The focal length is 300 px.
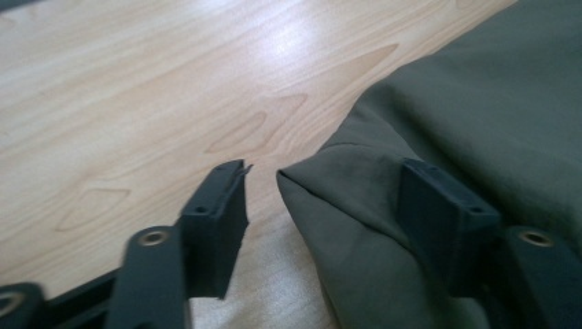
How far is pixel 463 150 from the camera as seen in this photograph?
126mm

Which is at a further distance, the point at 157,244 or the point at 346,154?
the point at 346,154

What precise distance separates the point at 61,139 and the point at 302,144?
0.399 feet

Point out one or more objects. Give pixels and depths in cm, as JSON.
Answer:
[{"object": "garment", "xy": [445, 103], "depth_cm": 14.6}]

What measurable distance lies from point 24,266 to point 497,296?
6.24 inches

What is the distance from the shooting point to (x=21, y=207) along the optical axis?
12.9cm

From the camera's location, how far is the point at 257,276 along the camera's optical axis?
114mm

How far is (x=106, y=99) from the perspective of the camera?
0.163 m

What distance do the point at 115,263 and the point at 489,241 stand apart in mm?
126

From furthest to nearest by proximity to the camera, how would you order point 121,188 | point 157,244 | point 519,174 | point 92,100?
1. point 92,100
2. point 121,188
3. point 519,174
4. point 157,244

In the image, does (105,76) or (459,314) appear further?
(105,76)

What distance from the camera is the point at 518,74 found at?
0.544ft

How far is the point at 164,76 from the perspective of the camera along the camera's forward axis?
172mm

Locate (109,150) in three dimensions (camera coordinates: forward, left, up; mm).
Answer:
(145, 89, 7)

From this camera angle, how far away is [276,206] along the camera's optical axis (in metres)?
0.121

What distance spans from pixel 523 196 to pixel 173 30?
20.9cm

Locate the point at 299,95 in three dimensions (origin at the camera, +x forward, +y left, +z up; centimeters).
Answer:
(16.3, -0.5, 3.8)

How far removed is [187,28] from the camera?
0.643 feet
